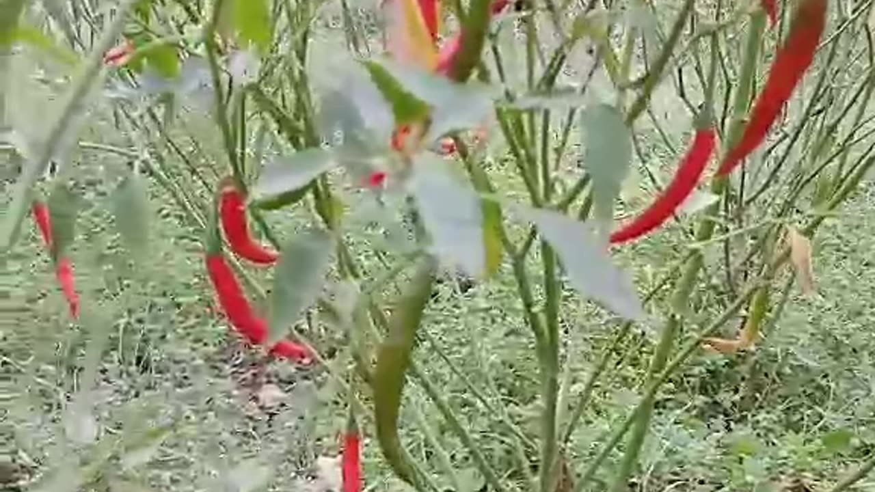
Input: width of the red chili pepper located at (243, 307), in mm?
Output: Approximately 17 millimetres.
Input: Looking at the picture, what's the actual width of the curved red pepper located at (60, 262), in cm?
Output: That'd be about 1.0 centimetres.
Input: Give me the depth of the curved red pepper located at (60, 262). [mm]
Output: I'd estimate 1473 millimetres.
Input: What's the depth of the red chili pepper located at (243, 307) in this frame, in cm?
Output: It's roughly 141.0 centimetres from the lens.
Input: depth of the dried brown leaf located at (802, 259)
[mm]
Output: I'd estimate 1517 millimetres.
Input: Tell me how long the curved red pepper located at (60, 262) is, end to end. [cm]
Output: It measures roughly 8.7 centimetres.
